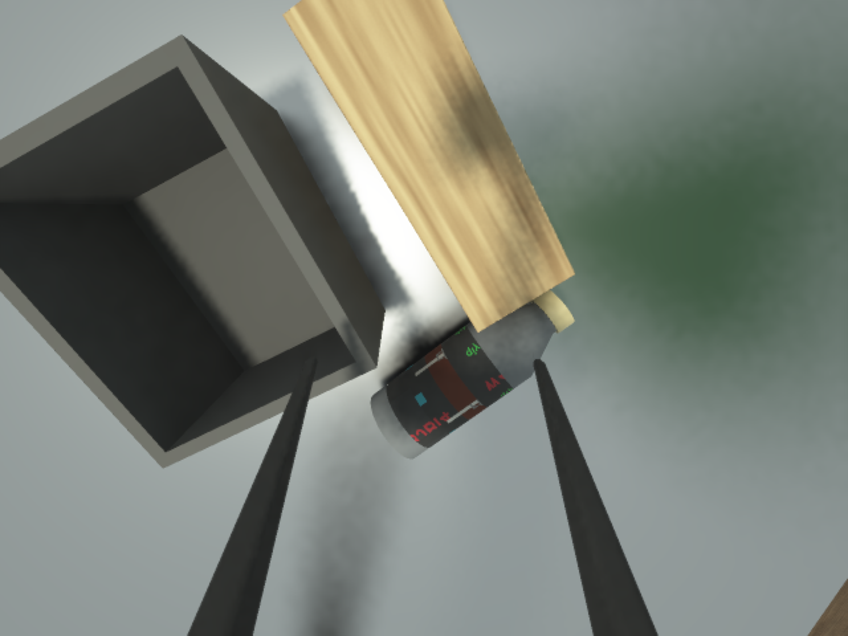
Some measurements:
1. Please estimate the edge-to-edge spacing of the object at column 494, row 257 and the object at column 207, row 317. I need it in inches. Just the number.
1.4
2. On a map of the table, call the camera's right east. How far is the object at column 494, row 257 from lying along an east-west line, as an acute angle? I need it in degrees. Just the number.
58
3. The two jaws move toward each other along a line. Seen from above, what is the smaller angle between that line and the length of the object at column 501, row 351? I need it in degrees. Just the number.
38
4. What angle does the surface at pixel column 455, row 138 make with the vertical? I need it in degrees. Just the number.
90
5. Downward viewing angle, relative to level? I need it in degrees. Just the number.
72
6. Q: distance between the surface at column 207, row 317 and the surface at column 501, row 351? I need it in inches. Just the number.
8.3
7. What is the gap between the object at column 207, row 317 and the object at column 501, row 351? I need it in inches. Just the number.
1.6
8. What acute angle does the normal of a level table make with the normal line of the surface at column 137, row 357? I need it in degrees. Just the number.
90
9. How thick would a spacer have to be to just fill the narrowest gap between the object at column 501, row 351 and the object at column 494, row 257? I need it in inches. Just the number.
0.4
